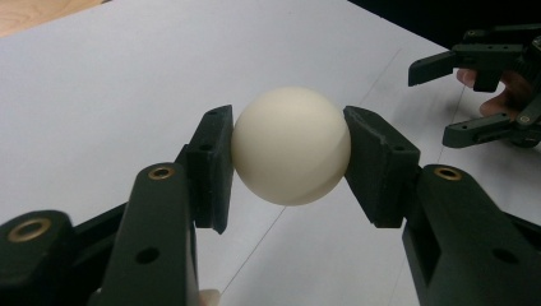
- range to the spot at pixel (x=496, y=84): 25.6 centimeters.
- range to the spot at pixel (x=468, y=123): 20.2 centimeters.
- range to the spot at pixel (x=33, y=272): 4.8 centimeters.
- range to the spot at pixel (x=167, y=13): 32.7 centimeters.
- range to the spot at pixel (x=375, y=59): 35.4 centimeters.
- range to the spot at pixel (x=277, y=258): 18.6 centimeters.
